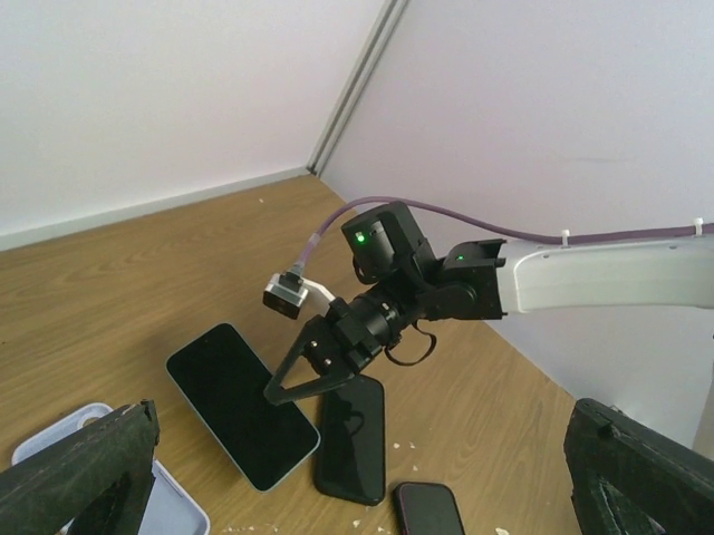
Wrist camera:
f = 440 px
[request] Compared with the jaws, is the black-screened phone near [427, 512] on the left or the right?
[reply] Right
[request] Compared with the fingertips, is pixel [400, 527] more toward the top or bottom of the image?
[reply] Bottom
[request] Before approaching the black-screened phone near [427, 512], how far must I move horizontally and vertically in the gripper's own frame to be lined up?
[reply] 0.074 meters to the right; 0.345 meters down
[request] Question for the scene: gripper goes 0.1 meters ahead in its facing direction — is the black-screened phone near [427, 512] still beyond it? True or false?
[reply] True
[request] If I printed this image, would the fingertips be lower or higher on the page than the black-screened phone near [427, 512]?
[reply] Higher
